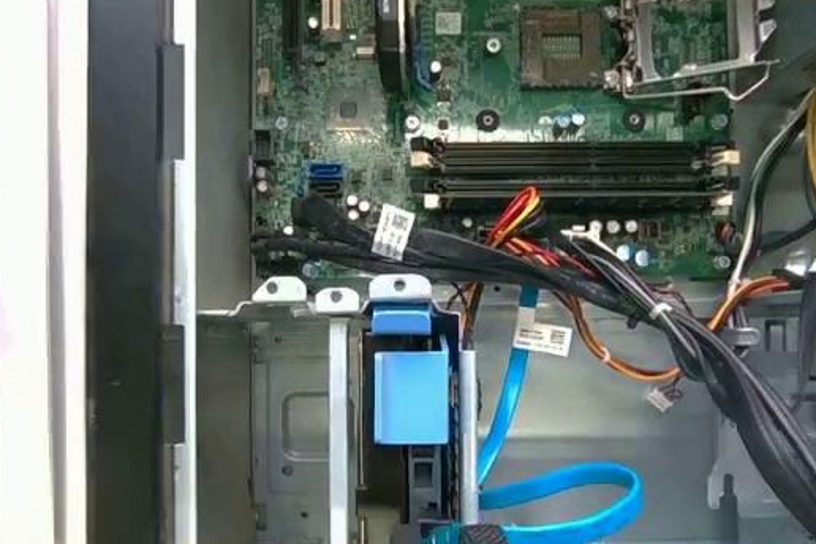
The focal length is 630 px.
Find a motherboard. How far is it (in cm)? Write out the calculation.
Location: (448, 68)
Opposite edges: (257, 93), (731, 104)
Apparent size = √((731 − 257)² + (104 − 93)²) = 474 px
Physical size ≈ 24.1 cm
Distance from the camera = focal length × physical size / apparent size = 630 × 24.1 / 474 = 32.0 cm
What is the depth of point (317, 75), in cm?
32.1
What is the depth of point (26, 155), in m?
0.340
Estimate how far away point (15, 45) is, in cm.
34.0
